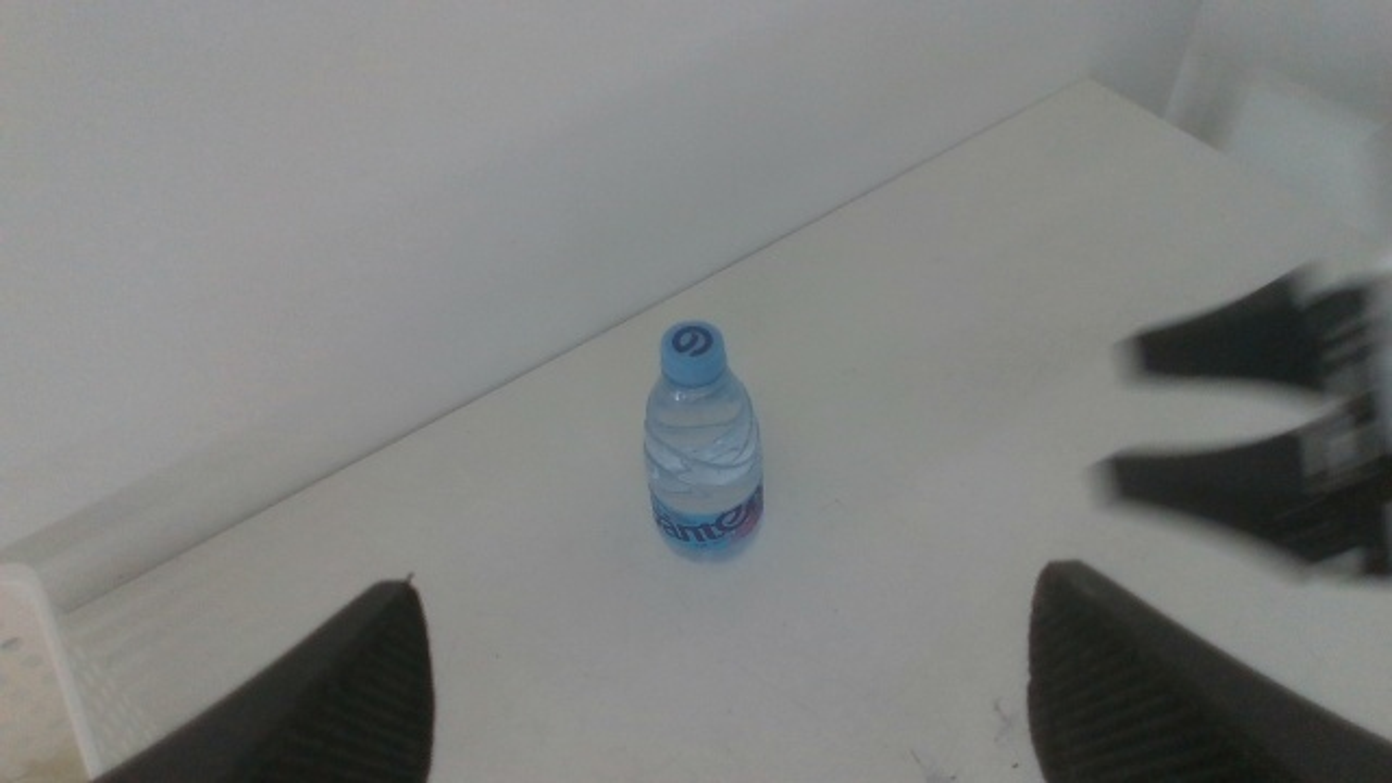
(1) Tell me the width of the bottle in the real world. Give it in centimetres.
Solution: 5.9
